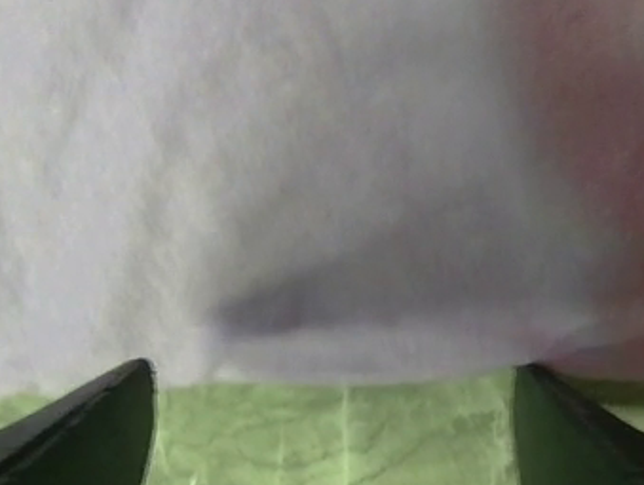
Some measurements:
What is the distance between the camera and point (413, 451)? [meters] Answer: Estimated at 0.17 m.
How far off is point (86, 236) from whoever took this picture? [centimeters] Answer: About 16 cm.
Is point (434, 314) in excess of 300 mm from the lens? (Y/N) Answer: N
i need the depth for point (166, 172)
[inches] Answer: 6 in from the camera.
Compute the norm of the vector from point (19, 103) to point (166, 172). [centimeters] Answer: About 3 cm.
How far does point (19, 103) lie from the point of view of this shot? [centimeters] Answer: Its depth is about 15 cm.
